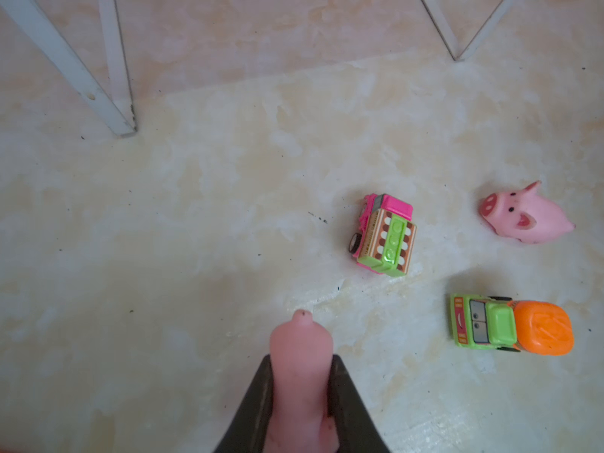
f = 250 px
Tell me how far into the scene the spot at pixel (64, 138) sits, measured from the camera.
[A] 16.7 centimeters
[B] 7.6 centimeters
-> [A]
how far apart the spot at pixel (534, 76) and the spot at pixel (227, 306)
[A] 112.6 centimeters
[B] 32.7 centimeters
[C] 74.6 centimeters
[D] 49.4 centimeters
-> [B]
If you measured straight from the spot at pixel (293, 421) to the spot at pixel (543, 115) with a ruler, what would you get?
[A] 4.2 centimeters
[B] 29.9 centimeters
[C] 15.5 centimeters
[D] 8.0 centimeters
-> [B]
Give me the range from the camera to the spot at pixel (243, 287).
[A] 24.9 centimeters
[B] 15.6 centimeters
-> [B]
